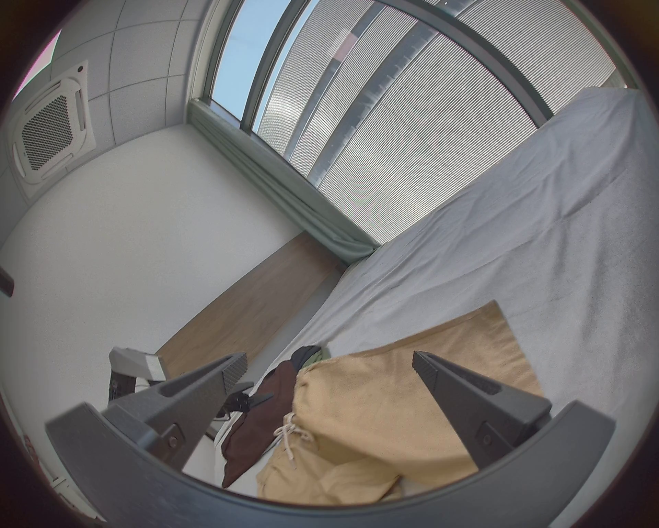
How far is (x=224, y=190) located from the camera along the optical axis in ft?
4.241

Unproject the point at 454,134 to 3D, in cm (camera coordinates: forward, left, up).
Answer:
(68.7, -67.2, 68.8)

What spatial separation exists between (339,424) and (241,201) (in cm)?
153.9

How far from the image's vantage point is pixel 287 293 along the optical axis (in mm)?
1134

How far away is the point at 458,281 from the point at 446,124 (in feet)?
3.030

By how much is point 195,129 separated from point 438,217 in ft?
8.287

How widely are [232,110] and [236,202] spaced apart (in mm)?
1121

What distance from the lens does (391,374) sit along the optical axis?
272 mm

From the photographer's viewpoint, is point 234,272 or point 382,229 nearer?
point 234,272

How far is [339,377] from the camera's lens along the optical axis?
345 millimetres

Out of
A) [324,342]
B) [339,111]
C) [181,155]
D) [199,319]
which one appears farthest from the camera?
[181,155]

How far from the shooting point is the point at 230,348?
0.821m

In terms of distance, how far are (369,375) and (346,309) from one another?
0.421 m

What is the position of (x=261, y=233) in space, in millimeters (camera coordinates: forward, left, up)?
(1294, 517, 229)

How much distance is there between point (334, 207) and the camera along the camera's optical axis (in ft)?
4.000

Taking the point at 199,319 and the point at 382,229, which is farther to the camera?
the point at 382,229

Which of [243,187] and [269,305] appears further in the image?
[243,187]

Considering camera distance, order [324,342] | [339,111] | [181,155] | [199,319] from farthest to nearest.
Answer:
[181,155], [339,111], [199,319], [324,342]

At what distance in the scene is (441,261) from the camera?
439 millimetres

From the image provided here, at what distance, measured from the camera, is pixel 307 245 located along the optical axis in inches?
54.57

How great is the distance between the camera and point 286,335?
39.85 inches

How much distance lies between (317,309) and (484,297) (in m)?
1.044

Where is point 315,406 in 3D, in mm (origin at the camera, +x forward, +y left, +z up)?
(291, 26, -278)
